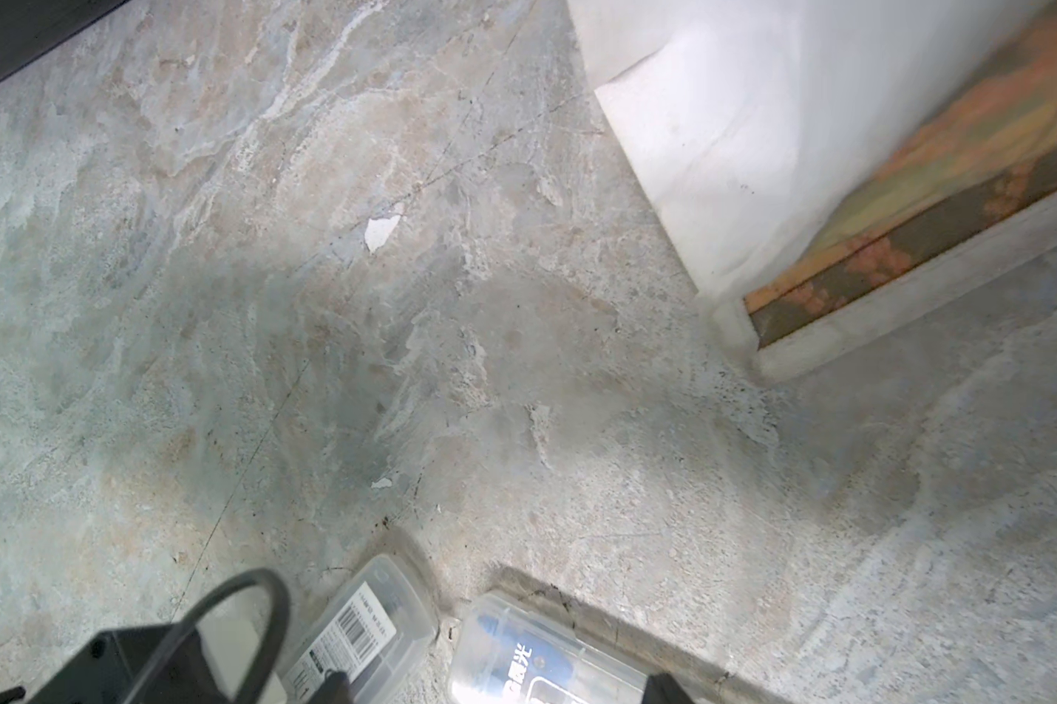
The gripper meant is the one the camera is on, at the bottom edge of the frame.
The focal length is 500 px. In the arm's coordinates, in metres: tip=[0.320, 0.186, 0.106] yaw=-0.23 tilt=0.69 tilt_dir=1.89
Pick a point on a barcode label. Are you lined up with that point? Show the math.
Barcode label: at (346, 648)
Where the gripper would land if lowered vertically: (594, 593)
Offset right in the image ~ -0.110 m
Offset up in the image ~ -0.032 m
Image right, in the arm's axes = (cos(yaw), sin(yaw)) = (cos(-0.23), sin(-0.23)) = (0.974, -0.228)
Image up, in the arm's axes = (-sin(yaw), cos(yaw)) = (0.228, 0.974)
Move = offset right * image right + offset up * image up = -0.110 * (0.974, -0.228) + (-0.032) * (0.228, 0.974) = (-0.114, -0.006) m
Target = tip + move = (0.320, 0.186) + (-0.114, -0.006) = (0.206, 0.180) m
Distance to move = sqrt((-0.114)**2 + (-0.006)**2) = 0.114 m
Lined up (within 0.02 m)? 0.114 >= 0.02, so no
